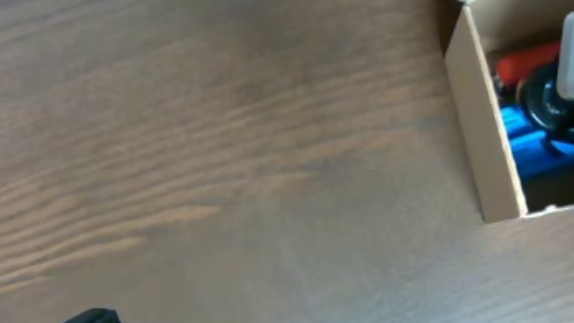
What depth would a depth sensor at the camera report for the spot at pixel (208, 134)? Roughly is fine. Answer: about 43 centimeters
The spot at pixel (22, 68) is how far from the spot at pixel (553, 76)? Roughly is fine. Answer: about 41 centimeters
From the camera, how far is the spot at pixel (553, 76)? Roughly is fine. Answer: about 31 centimeters
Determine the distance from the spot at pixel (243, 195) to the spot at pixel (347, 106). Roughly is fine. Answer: about 11 centimeters
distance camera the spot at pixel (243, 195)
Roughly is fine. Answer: about 42 centimeters
